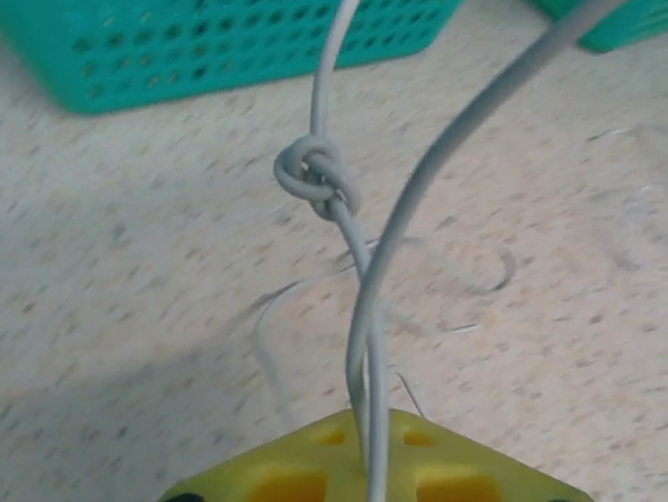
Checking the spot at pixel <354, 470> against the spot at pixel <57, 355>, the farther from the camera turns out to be the spot at pixel <57, 355>.
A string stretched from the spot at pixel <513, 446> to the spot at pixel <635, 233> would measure 127 millimetres.
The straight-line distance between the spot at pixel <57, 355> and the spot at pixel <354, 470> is 149 millimetres.
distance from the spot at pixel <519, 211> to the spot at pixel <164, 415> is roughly 171 millimetres
